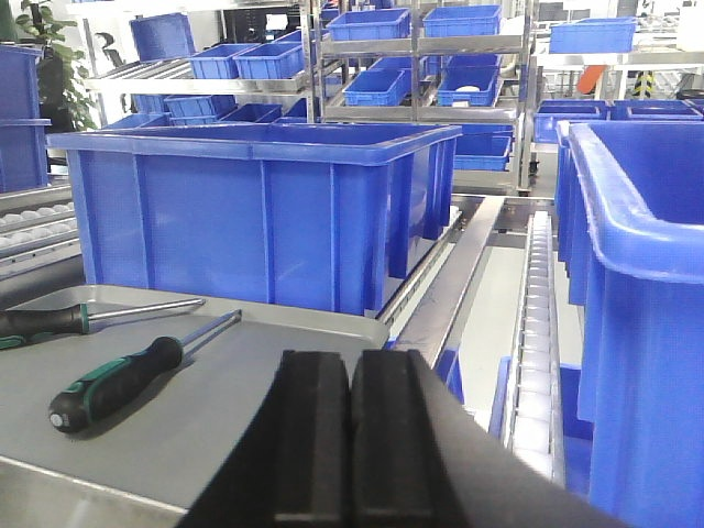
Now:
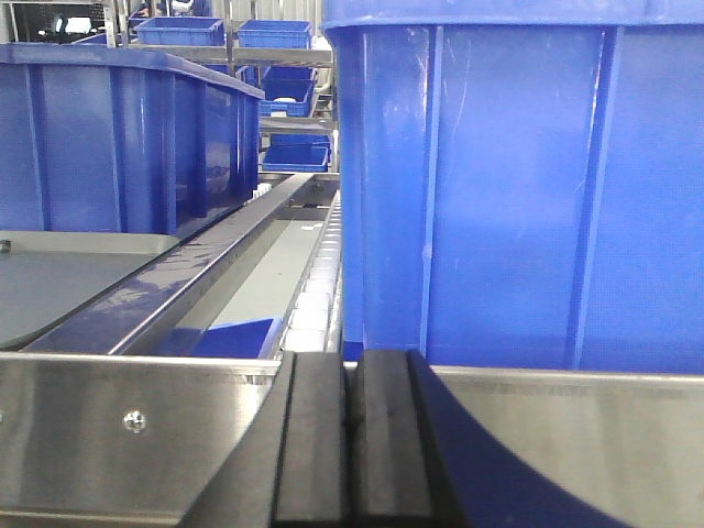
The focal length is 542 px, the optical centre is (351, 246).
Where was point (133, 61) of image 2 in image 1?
[354, 158]
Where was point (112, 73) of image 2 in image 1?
[335, 166]
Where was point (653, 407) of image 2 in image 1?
out of view
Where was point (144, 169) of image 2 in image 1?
[358, 254]
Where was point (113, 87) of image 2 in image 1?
[335, 179]
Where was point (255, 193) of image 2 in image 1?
[446, 227]
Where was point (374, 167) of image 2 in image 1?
[648, 397]
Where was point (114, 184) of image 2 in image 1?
[331, 267]
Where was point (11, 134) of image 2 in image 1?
[247, 217]
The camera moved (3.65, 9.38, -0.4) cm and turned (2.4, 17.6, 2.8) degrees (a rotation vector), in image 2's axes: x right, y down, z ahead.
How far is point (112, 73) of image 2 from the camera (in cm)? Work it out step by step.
In image 1: (335, 166)
Lens distortion: small
With the camera's turn undone = (335, 166) rotated by (-2.4, -17.6, -2.8) degrees = (158, 190)
Disparity in y = 190 - 73 = 117 px
Pixels from centre = 190 - 246 = -56 px
Depth = (focal length * move down - pixels from centre * move ahead) / disparity = (542 * 9.38 - (-56) * (-0.4)) / 117 = (5083.96 - 22.4) / 117 = 5061.56 / 117 = 43.3 cm
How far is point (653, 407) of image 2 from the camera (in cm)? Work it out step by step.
In image 1: out of view, so can't triangulate
Depth by eye: about 24.4 cm
